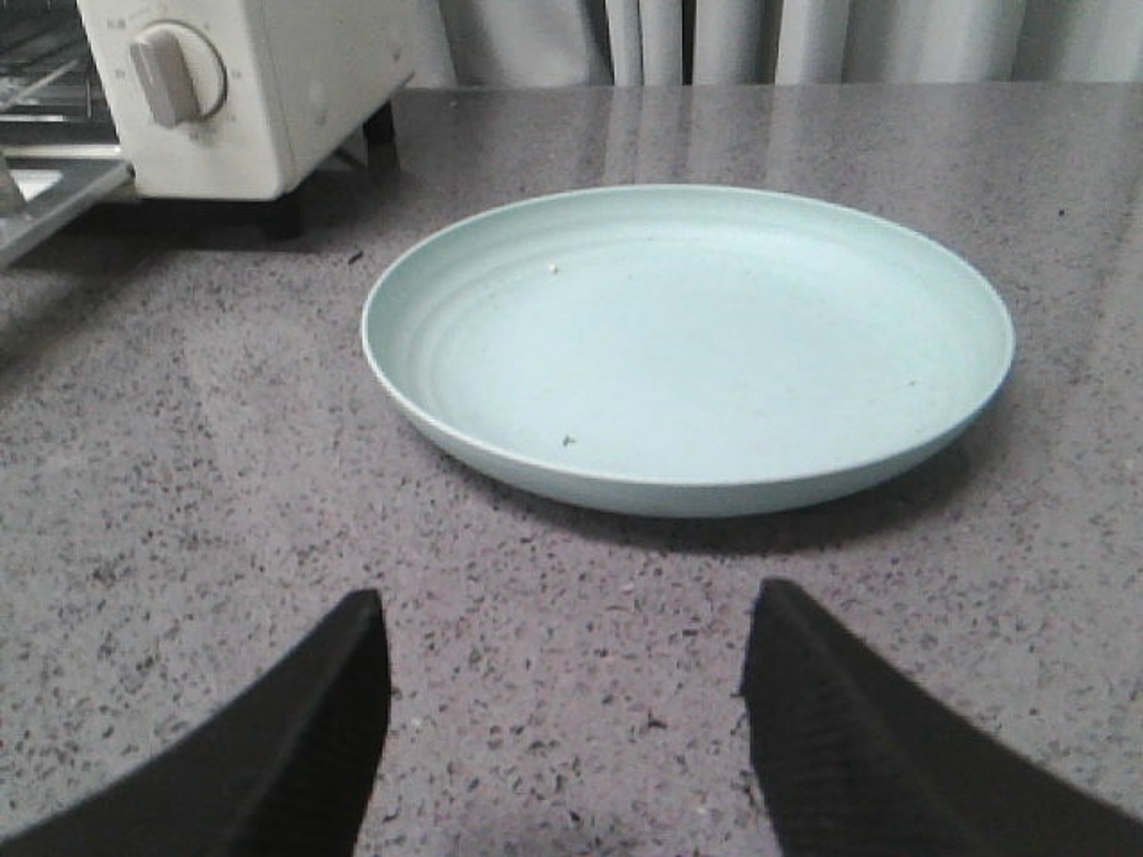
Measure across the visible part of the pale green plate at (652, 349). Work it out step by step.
Physical span ≈ 18.6 cm
Edges: (367, 350), (1011, 350)
Apparent span = 1011 - 367 = 644 px
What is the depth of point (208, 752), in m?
0.076
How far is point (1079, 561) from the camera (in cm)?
21.7
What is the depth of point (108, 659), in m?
0.197
